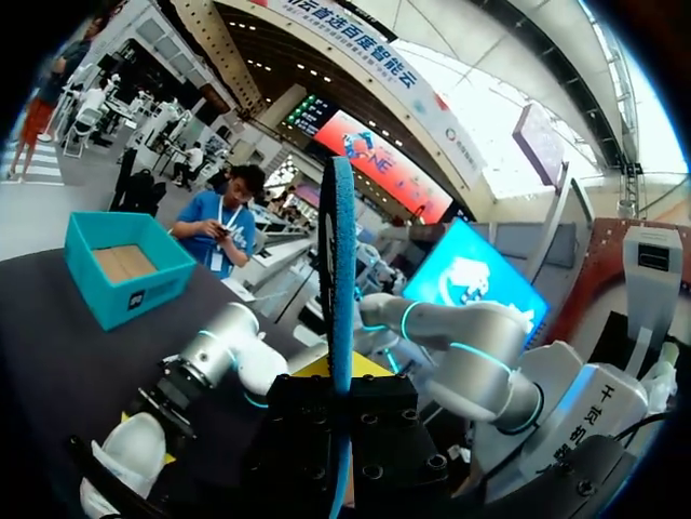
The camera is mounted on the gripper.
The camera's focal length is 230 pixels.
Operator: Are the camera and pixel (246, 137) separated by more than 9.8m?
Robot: Nope.
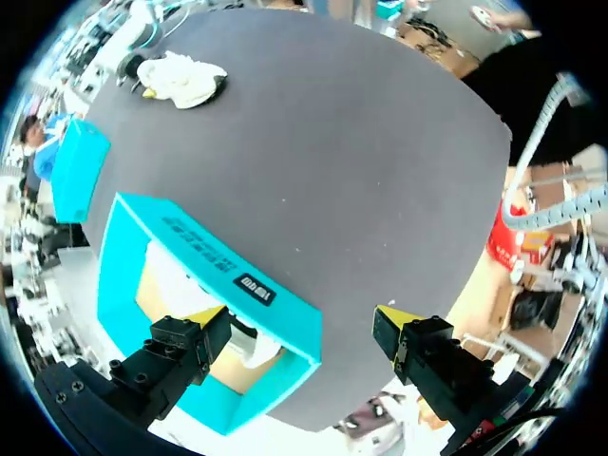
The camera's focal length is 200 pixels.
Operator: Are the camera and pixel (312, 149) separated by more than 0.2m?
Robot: Yep.
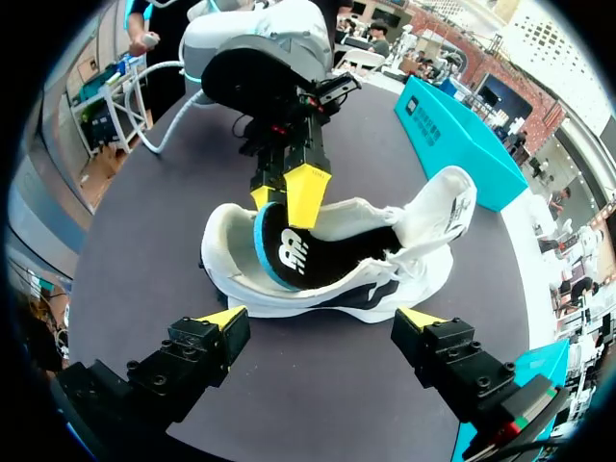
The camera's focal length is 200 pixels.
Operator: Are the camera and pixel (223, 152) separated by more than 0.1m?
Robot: Yep.
